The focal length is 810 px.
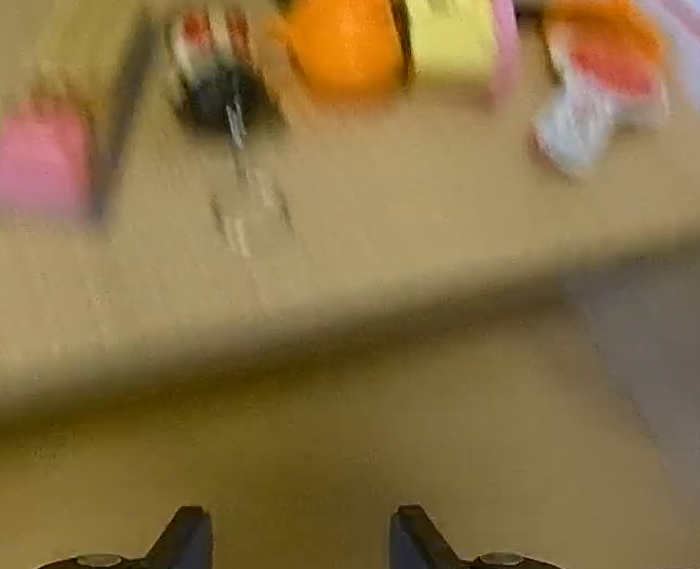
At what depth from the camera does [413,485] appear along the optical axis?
1.142 feet

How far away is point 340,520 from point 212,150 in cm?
16.1

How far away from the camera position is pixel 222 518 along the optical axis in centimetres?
31.3

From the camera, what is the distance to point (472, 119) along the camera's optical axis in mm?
320

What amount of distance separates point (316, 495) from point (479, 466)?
3.16 inches

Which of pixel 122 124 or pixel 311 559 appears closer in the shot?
pixel 122 124

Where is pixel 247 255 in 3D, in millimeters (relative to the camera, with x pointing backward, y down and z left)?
(-240, -9, 30)

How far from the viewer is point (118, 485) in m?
0.311

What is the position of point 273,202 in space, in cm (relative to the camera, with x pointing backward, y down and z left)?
(-25.8, -2.6, 2.4)

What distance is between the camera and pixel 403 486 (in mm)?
347

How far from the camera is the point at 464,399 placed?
387 mm

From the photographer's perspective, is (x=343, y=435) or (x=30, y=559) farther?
(x=343, y=435)

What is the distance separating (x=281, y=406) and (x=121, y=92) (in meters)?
0.160

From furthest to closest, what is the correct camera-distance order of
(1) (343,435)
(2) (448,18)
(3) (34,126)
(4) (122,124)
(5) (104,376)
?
1. (1) (343,435)
2. (2) (448,18)
3. (4) (122,124)
4. (3) (34,126)
5. (5) (104,376)

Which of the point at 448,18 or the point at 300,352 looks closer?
the point at 448,18

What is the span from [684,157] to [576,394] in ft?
0.441

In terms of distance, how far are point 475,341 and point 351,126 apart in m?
0.161

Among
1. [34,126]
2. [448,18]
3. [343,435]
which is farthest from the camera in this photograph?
[343,435]

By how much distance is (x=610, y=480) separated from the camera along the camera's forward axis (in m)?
0.377

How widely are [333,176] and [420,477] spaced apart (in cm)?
14.8

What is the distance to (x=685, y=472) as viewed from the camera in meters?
0.393

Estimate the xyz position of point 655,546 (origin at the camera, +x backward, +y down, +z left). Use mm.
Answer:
(-358, 124, -149)

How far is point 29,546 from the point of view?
0.282m
